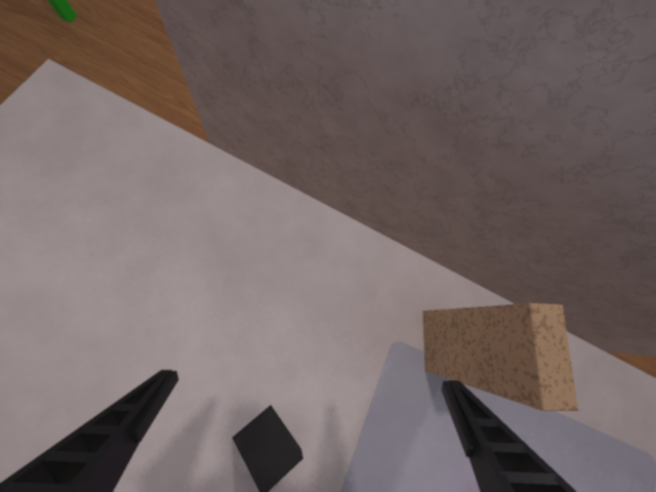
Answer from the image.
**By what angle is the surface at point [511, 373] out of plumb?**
about 0 deg

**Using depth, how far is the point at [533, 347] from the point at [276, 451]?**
about 26 centimeters

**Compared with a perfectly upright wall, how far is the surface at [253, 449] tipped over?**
about 67 deg

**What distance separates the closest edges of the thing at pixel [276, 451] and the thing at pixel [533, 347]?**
about 17 centimeters

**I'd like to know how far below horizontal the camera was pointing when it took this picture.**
about 73 deg

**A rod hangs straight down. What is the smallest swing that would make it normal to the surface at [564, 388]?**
about 0 deg

